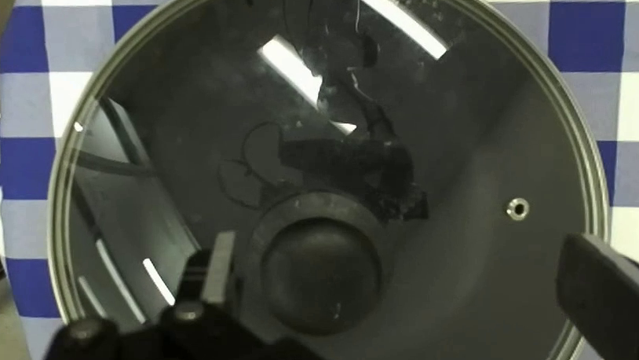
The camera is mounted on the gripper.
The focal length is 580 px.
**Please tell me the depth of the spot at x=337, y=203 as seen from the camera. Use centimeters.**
22.0 cm

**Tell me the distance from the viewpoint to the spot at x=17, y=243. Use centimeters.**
36.9 cm

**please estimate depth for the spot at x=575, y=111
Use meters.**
0.240 m

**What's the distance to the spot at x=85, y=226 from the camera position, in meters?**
0.259 m

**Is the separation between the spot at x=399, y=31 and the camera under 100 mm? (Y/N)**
N

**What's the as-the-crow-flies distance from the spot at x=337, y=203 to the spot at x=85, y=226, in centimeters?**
12.1 cm

